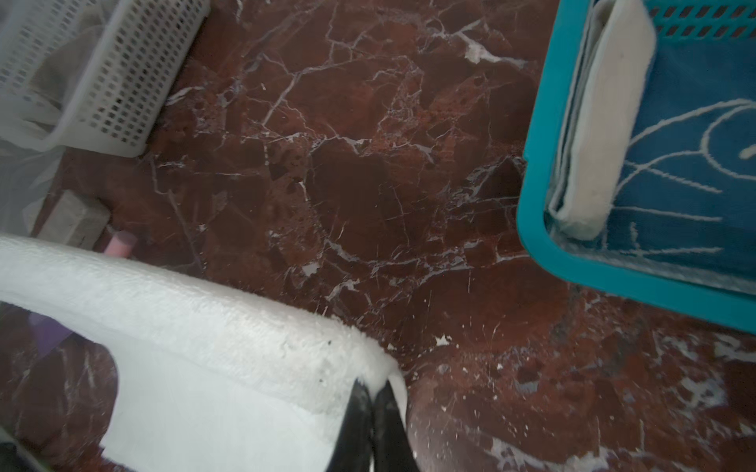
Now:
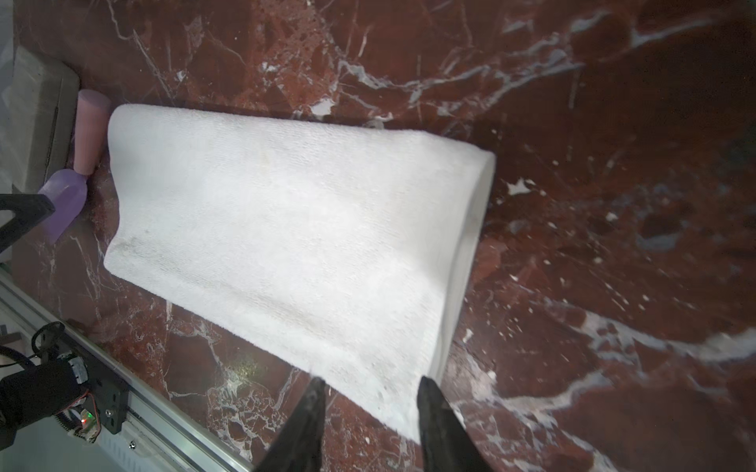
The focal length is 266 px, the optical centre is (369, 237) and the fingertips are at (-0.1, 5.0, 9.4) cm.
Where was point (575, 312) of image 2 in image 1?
[485, 438]
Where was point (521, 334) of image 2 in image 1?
[451, 456]
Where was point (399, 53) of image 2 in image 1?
[364, 241]
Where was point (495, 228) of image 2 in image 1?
[429, 369]
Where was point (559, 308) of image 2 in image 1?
[475, 434]
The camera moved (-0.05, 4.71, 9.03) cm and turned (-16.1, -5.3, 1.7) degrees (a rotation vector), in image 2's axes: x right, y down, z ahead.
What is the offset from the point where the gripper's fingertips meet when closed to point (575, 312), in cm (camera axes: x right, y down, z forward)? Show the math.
Same point in image 1: (485, 438)
Lens distortion: small
Without the rotation = (485, 438) rotated by (16.1, 5.3, -1.7) degrees = (500, 341)
Shift in x = 500 - 575 = -75 px
Pixels from centre = 500 - 369 = 131 px
Depth = (focal length × move right - pixels from centre × move ahead) / shift = (266 × (-0.05) - 131 × 9.03) / (-75) = (-13.3 - 1182.93) / (-75) = -1196.23 / (-75) = 15.9 cm
Right of the camera ≈ 12.4 cm
Down from the camera ≈ 4.2 cm
Offset = (right, down, depth) - fingertips = (12.4, 4.2, 15.9) - (-0.1, 5.0, 9.4) = (12.5, -0.8, 6.5) cm
Between the fingers? no
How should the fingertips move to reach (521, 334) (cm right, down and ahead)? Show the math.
Same point in image 1: (451, 456)
Lens distortion: small
Without the rotation = (451, 456) rotated by (16.1, 5.3, -1.7) degrees = (468, 354)
Shift in x = 468 - 521 = -53 px
Pixels from centre = 468 - 369 = 99 px
Depth = (focal length × move right - pixels from centre × move ahead) / shift = (266 × (-0.05) - 99 × 9.03) / (-53) = (-13.3 - 893.97) / (-53) = -907.27 / (-53) = 17.1 cm
Right of the camera ≈ 9.8 cm
Down from the camera ≈ 5.9 cm
Offset = (right, down, depth) - fingertips = (9.8, 5.9, 17.1) - (-0.1, 5.0, 9.4) = (9.9, 0.9, 7.7) cm
Between the fingers? no
